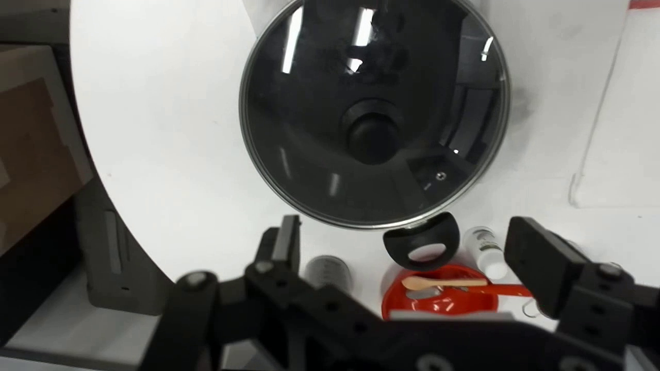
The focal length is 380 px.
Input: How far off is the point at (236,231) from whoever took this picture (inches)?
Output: 21.6 in.
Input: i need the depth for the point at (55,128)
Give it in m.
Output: 0.715 m.
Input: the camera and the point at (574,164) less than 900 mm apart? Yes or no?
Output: Yes.
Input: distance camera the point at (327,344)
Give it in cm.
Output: 8.6 cm.
